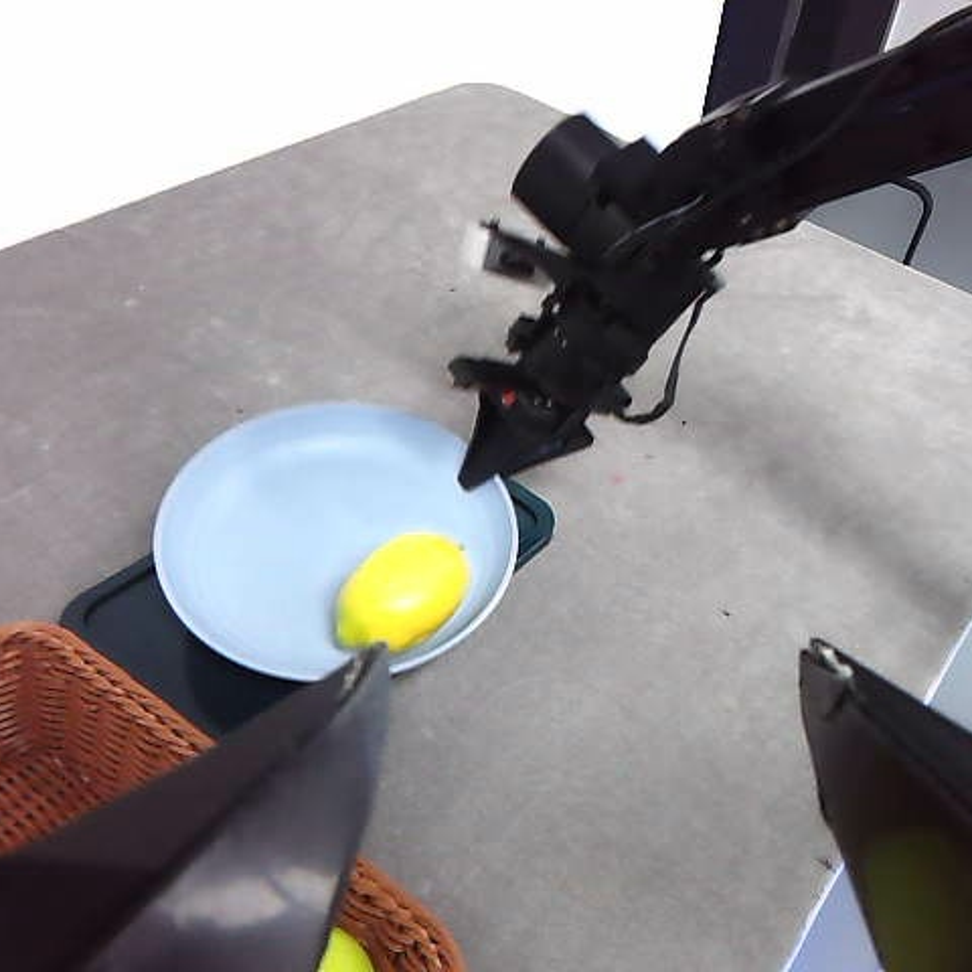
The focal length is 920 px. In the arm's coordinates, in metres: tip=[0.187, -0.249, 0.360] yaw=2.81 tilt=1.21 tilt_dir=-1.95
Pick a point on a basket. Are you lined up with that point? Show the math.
Basket: at (45, 730)
Spot straight below the gripper: below the picture
Error right in the picture ≈ -0.241 m
Error up in the picture ≈ 0.185 m
Picture right, in the arm's axes = (cos(yaw), sin(yaw)) = (cos(2.81), sin(2.81)) = (-0.946, 0.326)
Picture up, in the arm's axes = (-sin(yaw), cos(yaw)) = (-0.326, -0.946)
Move = error right · picture right + error up · picture up = -0.241 · (-0.946, 0.326) + 0.185 · (-0.326, -0.946) = (0.168, -0.254) m
New position = tip + move = (0.187, -0.249) + (0.168, -0.254) = (0.355, -0.503) m
Distance to move = √(0.168² + (-0.254)²) = 0.305 m
Lined up (within 0.02 m)? 0.305 ≥ 0.02, so no
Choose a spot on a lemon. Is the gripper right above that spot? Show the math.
Lemon: at (395, 598)
Spot straight below the gripper: below the picture
Error right in the picture ≈ -0.078 m
Error up in the picture ≈ 0.255 m
Picture right, in the arm's axes = (cos(yaw), sin(yaw)) = (cos(2.81), sin(2.81)) = (-0.946, 0.326)
Picture up, in the arm's axes = (-sin(yaw), cos(yaw)) = (-0.326, -0.946)
Move = error right · picture right + error up · picture up = -0.078 · (-0.946, 0.326) + 0.255 · (-0.326, -0.946) = (-0.009, -0.267) m
New position = tip + move = (0.187, -0.249) + (-0.009, -0.267) = (0.178, -0.516) m
Distance to move = √((-0.009)² + (-0.267)²) = 0.267 m
Lined up (within 0.02 m)? 0.267 ≥ 0.02, so no
